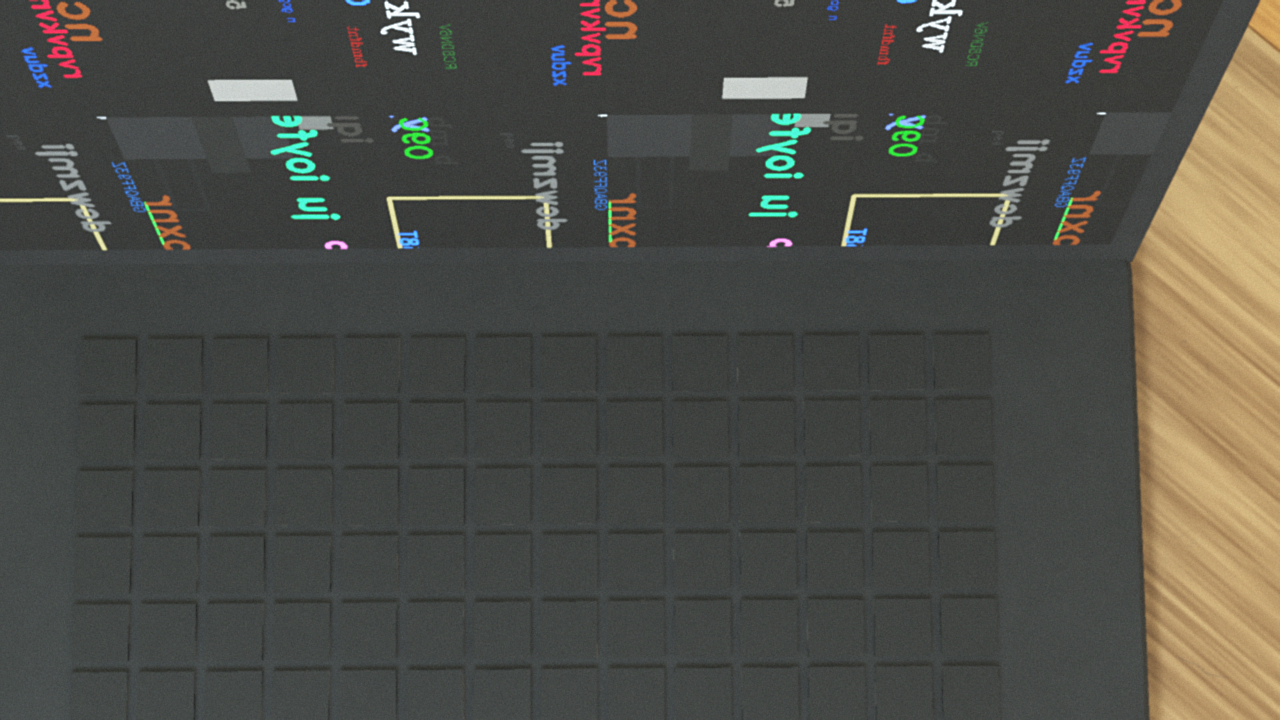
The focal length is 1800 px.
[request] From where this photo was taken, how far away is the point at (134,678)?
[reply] 51.1 cm.
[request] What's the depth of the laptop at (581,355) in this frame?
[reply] 52.2 cm.
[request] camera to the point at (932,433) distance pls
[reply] 52.1 cm.
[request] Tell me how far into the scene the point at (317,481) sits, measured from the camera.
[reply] 51.7 cm.
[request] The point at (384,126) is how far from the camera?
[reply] 46.3 cm.
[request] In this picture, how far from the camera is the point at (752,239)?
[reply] 51.5 cm.
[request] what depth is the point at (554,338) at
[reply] 52.2 cm.
